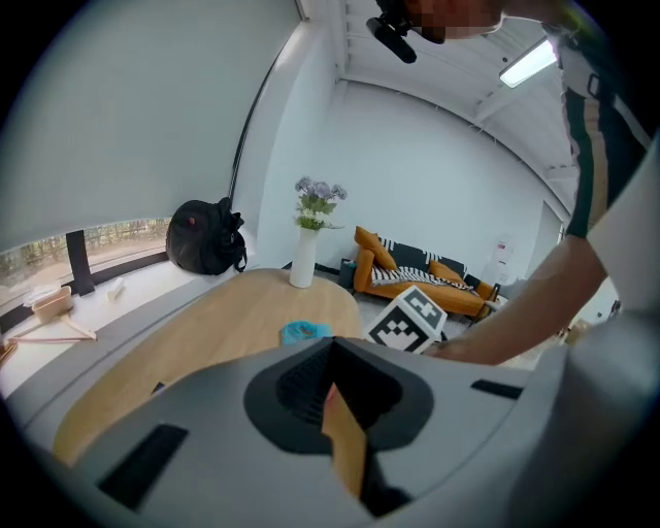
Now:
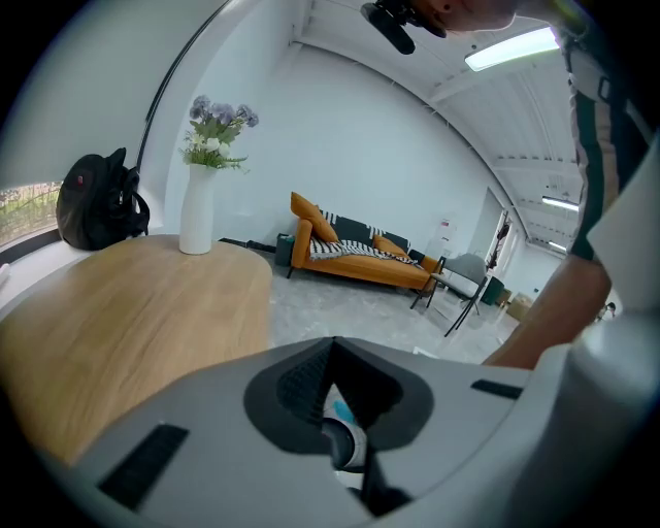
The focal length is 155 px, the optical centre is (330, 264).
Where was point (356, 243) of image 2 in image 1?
[413, 270]
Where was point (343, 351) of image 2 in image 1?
on the gripper
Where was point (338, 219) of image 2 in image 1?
[396, 245]
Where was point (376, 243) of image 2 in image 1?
[432, 269]
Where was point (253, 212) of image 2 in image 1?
[319, 240]
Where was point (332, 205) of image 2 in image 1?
[389, 233]
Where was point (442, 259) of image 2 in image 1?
[497, 286]
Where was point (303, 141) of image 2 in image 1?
[361, 176]
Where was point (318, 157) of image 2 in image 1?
[375, 189]
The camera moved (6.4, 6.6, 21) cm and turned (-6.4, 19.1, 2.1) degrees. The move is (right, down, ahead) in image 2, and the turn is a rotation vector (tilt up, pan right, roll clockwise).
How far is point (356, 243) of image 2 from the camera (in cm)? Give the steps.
Match in image 1: (413, 270)
Lens distortion: small
Corrected for the turn = (413, 270) rotated by (6.4, -19.1, -2.1) degrees = (355, 251)
Shift in y = 251 - 243 = 8 px, too small to triangulate
Depth ~ 164.9 cm
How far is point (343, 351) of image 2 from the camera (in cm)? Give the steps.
Match in image 1: it moves with the camera, so can't triangulate
Depth ~ 9.0 cm
